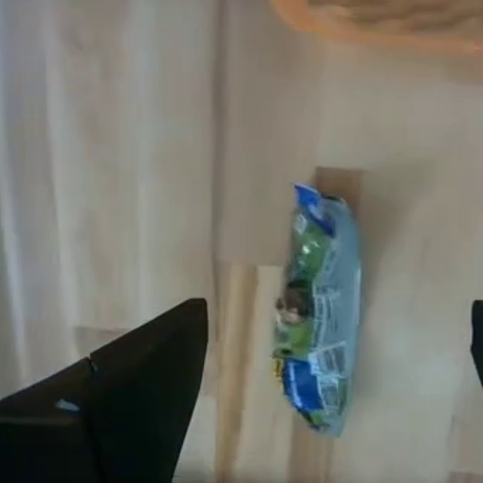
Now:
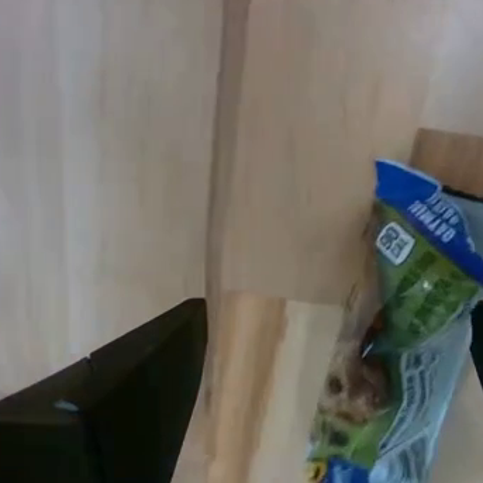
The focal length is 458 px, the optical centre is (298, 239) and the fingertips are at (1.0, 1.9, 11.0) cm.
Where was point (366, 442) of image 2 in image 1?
[300, 339]
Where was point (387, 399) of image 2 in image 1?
[307, 310]
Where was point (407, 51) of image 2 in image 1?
[305, 127]
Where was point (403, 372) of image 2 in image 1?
[314, 295]
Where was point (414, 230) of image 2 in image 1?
[308, 216]
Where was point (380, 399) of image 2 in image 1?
[303, 310]
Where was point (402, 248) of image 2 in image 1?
[303, 226]
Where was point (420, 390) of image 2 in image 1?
[325, 306]
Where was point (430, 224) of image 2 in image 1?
[314, 213]
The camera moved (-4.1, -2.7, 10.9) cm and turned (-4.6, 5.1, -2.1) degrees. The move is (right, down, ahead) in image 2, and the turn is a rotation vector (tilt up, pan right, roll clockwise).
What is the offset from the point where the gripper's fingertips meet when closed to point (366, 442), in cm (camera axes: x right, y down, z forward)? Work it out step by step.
Match in image 1: (300, 339)
Lens distortion: small
With the camera's turn undone = (300, 339) rotated by (4.6, -5.1, 2.1) degrees = (256, 301)
Shift in y = 301 − 442 = -141 px
Pixels from centre = 301 − 239 = 62 px
Depth = (focal length × move down − pixels from centre × move ahead) ÷ shift = (458 × (-2.7) − 62 × 10.9) ÷ (-141) = (-1236.6 − 675.8) ÷ (-141) = -1912.4 ÷ (-141) = 13.6 cm
Right of the camera = (x − centre x) × depth ÷ focal length = (366 − 298) × 13.6 ÷ 458 = 2.0 cm
Down from the camera = (y − centre y) × depth ÷ focal length = (442 − 239) × 13.6 ÷ 458 = 6.0 cm
Offset = (right, down, depth) − fingertips = (2.0, 6.0, 13.6) − (1.0, 1.9, 11.0) = (1.0, 4.1, 2.6) cm
Is that point where the fingertips would close? no
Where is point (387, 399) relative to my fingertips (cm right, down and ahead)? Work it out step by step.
Match in image 1: (307, 310)
Lens distortion: small
With the camera's turn undone = (307, 310) rotated by (4.6, -5.1, 2.1) degrees = (264, 272)
Shift in y = 272 − 399 = -127 px
Pixels from centre = 272 − 239 = 33 px
Depth = (focal length × move down − pixels from centre × move ahead) ÷ shift = (458 × (-2.7) − 33 × 10.9) ÷ (-127) = (-1236.6 − 359.7) ÷ (-127) = -1596.3 ÷ (-127) = 12.6 cm
Right of the camera = (x − centre x) × depth ÷ focal length = (387 − 298) × 12.6 ÷ 458 = 2.4 cm
Down from the camera = (y − centre y) × depth ÷ focal length = (399 − 239) × 12.6 ÷ 458 = 4.4 cm
Offset = (right, down, depth) − fingertips = (2.4, 4.4, 12.6) − (1.0, 1.9, 11.0) = (1.4, 2.5, 1.6) cm
Is that point where the fingertips would close? no
